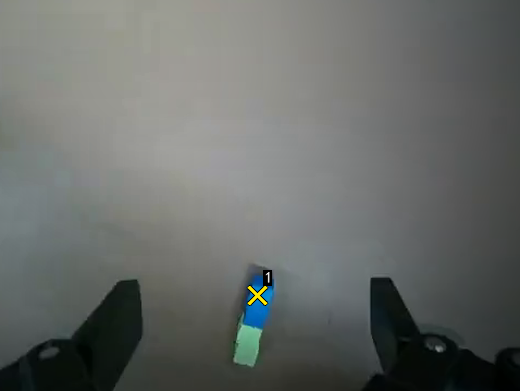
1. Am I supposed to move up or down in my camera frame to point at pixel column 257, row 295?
Direction: down.
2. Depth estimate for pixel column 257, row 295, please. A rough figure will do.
Roughly 37 cm.
